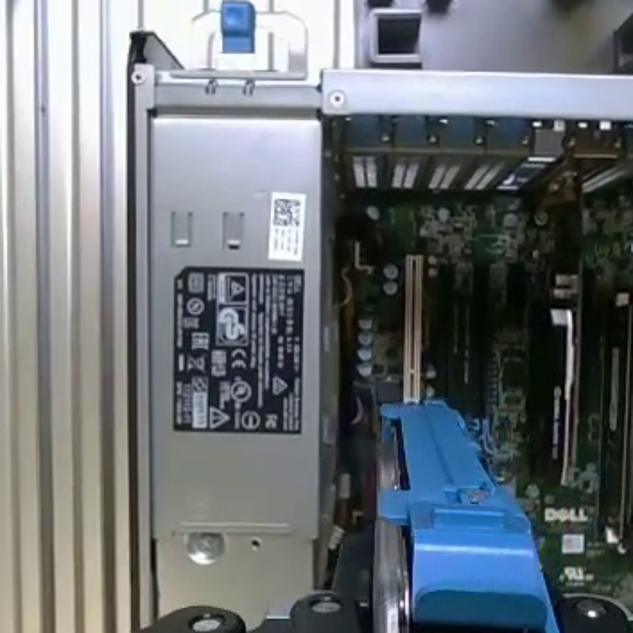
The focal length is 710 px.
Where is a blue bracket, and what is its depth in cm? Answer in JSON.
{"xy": [235, 15], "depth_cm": 26.6}
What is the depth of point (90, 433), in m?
0.44
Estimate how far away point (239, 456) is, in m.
0.28
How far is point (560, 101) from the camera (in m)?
0.26
